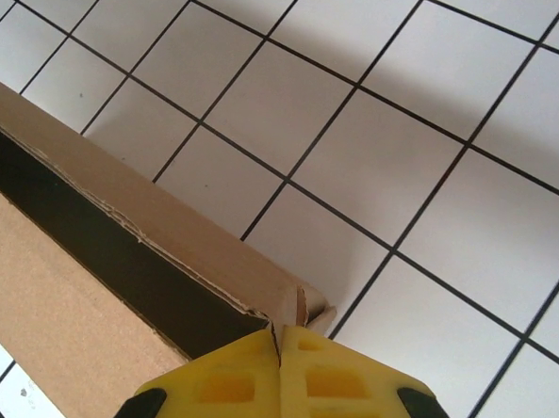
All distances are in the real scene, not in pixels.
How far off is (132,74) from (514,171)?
34.7cm

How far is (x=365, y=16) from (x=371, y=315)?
10.06 inches

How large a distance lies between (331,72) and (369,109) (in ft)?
0.159

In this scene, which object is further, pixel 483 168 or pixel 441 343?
pixel 483 168

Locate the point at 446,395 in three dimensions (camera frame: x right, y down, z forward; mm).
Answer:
(111, 125, 247)

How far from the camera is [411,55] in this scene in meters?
0.313

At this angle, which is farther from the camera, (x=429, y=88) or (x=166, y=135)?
(x=166, y=135)

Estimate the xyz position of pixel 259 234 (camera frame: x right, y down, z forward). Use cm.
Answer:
(-1.6, 2.1, 30.0)

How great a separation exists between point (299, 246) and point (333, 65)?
16.1cm

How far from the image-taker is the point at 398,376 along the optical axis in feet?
0.219

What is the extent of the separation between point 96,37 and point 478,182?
39.3 cm

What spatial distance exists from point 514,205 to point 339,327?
0.153 metres

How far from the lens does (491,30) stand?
0.305 meters

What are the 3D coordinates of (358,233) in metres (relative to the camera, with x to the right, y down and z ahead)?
(0.060, 0.018, 0.285)

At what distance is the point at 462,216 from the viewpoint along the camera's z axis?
274 mm

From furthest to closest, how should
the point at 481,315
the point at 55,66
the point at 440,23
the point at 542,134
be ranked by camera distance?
1. the point at 55,66
2. the point at 440,23
3. the point at 542,134
4. the point at 481,315

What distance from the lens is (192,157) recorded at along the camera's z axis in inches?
12.95

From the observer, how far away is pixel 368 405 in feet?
0.192

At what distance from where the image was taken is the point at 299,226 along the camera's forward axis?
0.969 ft

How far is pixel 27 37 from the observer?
407 mm

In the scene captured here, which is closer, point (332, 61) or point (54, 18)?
point (332, 61)

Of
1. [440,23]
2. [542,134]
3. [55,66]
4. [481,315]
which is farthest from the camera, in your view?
[55,66]

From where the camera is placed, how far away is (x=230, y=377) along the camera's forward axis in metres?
0.070
